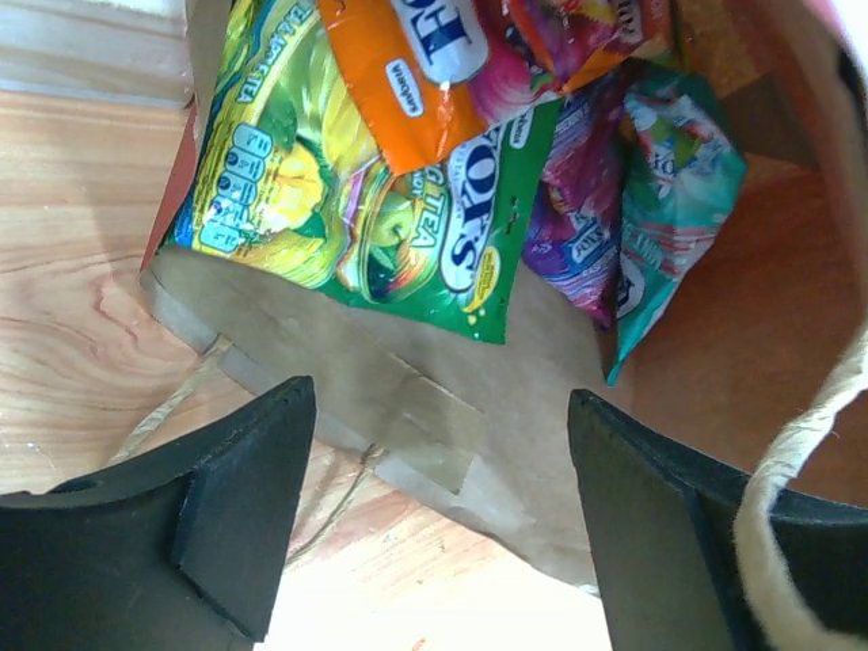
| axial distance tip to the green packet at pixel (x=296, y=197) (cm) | 7 |
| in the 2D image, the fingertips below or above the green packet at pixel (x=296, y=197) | below |
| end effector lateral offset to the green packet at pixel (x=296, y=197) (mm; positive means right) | -52 |
